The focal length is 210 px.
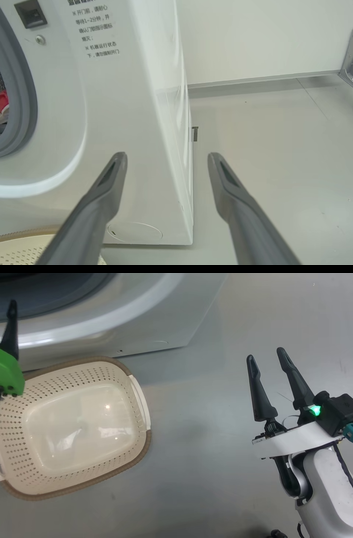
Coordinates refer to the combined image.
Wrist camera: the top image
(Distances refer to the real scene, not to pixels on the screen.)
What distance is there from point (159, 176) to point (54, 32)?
0.18 m

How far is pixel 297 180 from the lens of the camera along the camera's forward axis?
1.665 feet

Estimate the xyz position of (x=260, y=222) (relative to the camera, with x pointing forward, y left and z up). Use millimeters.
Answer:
(67, -27, -28)

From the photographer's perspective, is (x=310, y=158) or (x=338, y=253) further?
(x=310, y=158)

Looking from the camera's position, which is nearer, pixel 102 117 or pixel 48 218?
pixel 102 117

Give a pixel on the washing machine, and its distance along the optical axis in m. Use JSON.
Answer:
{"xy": [125, 94], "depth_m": 0.182}

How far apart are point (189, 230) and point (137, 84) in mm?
289

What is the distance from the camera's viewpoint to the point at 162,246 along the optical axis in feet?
1.36

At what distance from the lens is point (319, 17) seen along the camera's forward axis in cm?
63.3

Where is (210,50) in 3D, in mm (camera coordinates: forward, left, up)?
(711, -111, 273)

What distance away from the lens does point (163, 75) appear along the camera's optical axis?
0.681 feet

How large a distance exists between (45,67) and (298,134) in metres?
0.65

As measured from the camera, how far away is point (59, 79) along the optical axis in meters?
0.19

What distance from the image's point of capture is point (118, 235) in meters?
0.37

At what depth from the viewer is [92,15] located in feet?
0.47

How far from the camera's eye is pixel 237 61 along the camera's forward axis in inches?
28.88

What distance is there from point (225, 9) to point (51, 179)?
63.9 cm

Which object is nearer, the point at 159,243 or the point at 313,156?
the point at 159,243
